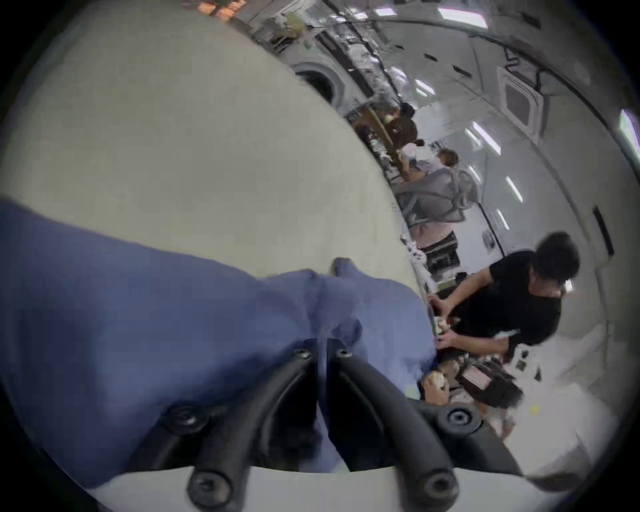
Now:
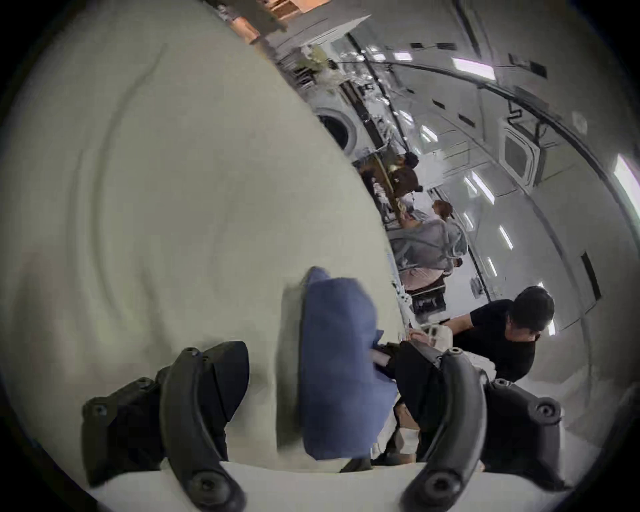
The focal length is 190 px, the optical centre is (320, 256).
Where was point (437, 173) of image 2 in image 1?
[437, 126]
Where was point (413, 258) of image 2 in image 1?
[422, 212]
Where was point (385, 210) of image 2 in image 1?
[386, 164]
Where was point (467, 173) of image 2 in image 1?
[468, 124]
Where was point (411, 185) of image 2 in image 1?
[410, 135]
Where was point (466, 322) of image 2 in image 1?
[486, 277]
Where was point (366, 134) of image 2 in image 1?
[353, 84]
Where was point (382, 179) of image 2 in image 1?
[378, 131]
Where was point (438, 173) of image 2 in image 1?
[438, 126]
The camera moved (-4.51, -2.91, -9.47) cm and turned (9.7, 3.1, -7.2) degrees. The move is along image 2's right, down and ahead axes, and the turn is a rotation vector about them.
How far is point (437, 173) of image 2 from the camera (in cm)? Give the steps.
Same point in image 1: (437, 126)
Lens distortion: too large to triangulate
Depth: about 550.8 cm
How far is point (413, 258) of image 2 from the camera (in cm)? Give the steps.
Same point in image 1: (422, 212)
Lens distortion: too large to triangulate
Depth: about 142.3 cm
